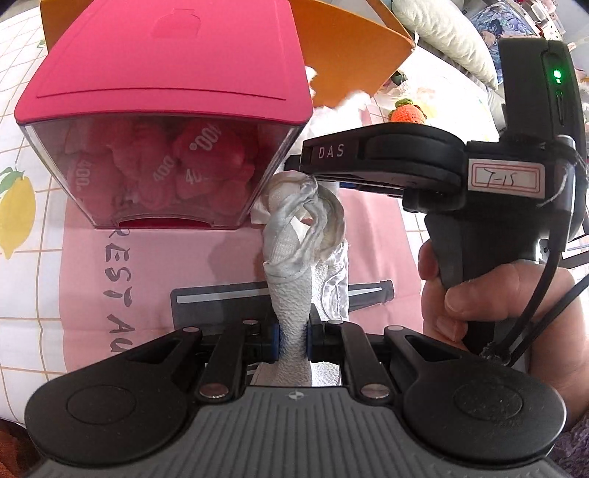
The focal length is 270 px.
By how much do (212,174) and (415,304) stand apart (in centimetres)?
20.2

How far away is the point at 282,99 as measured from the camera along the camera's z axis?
0.088m

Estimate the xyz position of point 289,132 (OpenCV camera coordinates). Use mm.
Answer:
(-2, -43, 99)

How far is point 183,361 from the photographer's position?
0.235 ft

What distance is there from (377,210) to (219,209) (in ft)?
0.481

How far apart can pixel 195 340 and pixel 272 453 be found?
54 mm

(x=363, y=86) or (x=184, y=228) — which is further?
(x=363, y=86)

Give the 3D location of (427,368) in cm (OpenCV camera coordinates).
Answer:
(3.6, 3.4, 6.4)

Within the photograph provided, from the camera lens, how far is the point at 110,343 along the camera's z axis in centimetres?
13.4

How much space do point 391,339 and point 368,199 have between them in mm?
174

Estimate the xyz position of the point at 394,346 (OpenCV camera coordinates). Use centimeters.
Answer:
(3.3, 3.4, 8.4)

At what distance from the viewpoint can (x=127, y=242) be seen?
0.157 meters

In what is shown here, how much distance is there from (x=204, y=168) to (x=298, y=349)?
9.3 cm

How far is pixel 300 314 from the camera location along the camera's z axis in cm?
12.0

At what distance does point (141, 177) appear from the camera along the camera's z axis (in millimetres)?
112

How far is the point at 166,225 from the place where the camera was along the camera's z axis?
169mm

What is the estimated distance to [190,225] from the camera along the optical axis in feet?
0.574

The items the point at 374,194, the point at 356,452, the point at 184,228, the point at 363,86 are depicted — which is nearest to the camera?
the point at 356,452

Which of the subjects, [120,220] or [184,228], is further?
[184,228]

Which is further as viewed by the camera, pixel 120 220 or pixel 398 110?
pixel 398 110

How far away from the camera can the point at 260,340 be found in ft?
0.316

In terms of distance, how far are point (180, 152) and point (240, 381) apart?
0.299ft

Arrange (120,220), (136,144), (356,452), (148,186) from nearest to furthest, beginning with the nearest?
(356,452) → (136,144) → (148,186) → (120,220)
